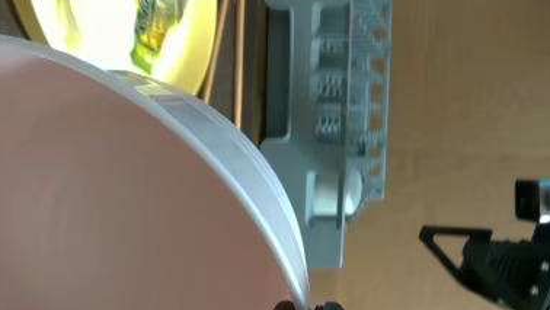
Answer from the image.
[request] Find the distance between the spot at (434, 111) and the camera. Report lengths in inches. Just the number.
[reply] 40.5
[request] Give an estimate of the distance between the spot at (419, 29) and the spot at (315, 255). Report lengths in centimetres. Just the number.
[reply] 69.0
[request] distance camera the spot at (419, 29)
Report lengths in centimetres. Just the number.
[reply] 103.5
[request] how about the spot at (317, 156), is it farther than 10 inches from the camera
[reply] Yes.
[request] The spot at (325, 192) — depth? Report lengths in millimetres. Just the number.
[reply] 535
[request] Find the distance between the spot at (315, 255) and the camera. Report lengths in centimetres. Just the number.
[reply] 54.1
